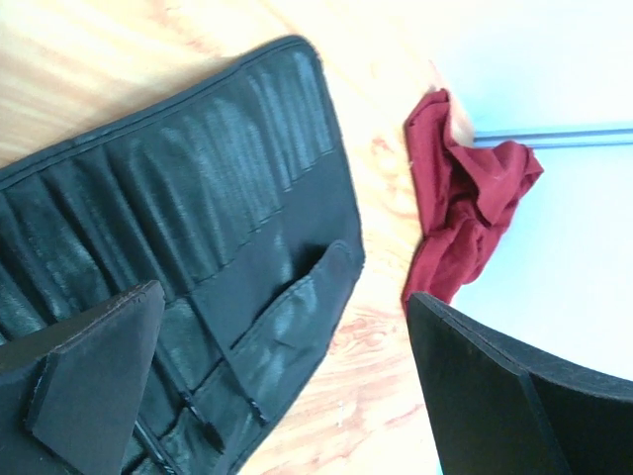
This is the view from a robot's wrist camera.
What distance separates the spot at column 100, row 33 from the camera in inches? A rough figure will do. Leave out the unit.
7
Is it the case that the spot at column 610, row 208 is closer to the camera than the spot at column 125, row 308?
no
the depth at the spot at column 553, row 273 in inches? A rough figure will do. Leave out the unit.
28
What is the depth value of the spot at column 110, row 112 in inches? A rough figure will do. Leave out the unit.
7
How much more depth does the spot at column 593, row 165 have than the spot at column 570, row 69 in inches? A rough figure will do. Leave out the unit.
7
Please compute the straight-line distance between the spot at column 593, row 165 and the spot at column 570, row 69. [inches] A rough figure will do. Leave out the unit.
10
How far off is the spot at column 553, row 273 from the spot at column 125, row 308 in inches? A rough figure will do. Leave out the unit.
29
